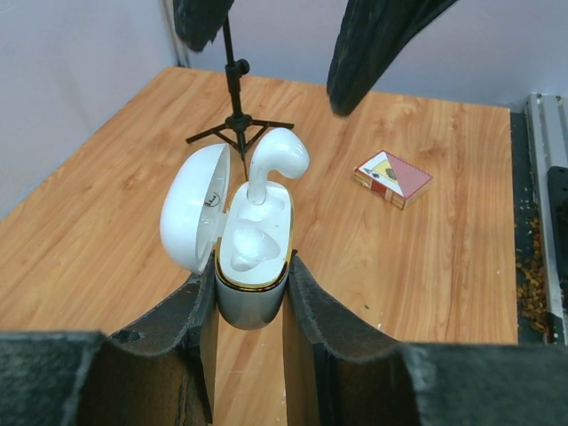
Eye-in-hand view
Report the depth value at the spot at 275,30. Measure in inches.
31 inches.
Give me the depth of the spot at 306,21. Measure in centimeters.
76 centimeters.
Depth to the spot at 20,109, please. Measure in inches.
22 inches.
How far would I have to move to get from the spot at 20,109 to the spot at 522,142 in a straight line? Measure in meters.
0.80 meters.
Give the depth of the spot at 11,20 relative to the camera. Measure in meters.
0.51 meters.
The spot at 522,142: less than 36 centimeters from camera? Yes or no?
No.
